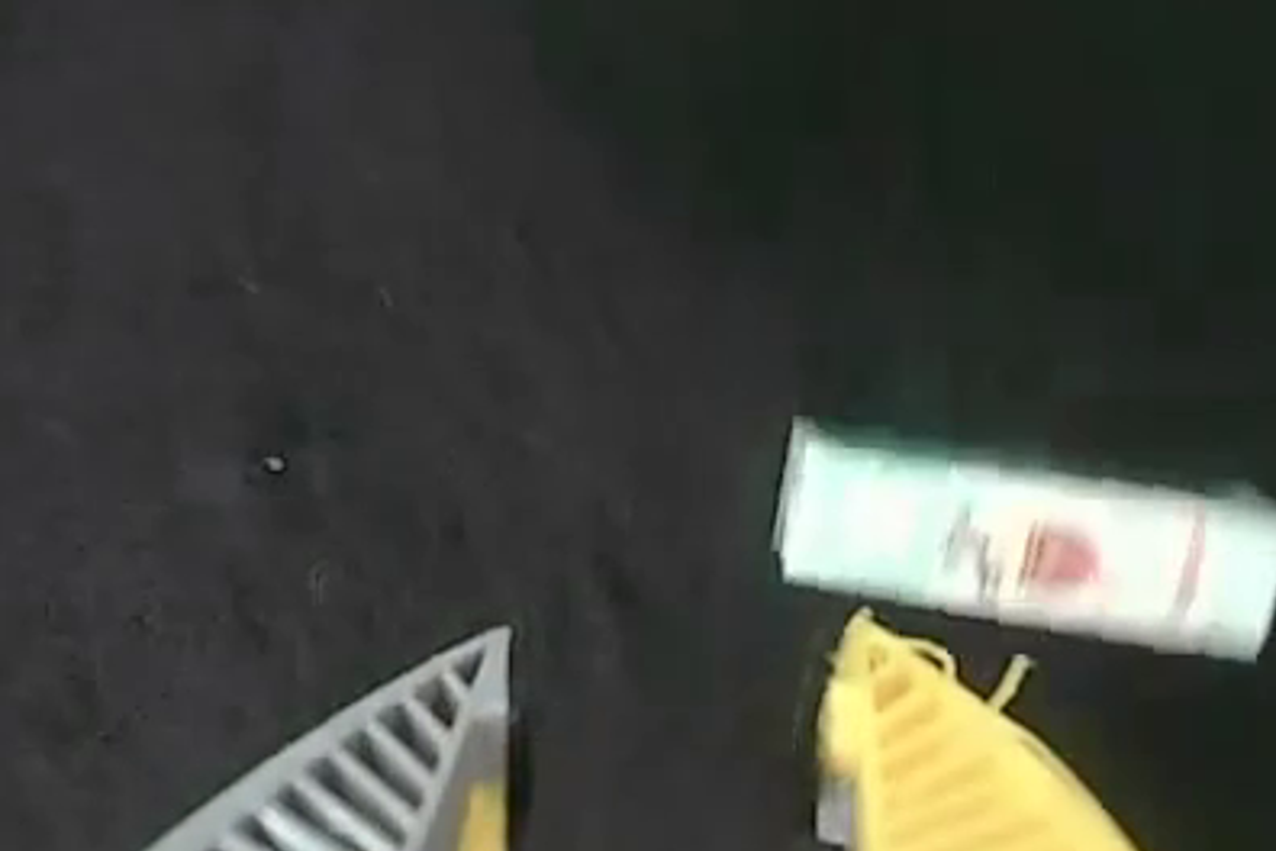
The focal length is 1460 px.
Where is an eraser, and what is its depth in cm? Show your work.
Position in the image: (1032, 536)
Edge pixels: (1020, 622), (1044, 472)
Size in the image = √((1044 - 1020)² + (622 - 472)²) = 152 px
Physical size ≈ 2.1 cm
Depth = focal length × physical size / size in the image = 1460 × 2.1 / 152 = 20.2 cm
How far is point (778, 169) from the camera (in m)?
0.19
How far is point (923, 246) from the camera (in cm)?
19.3
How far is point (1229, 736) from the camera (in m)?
0.20
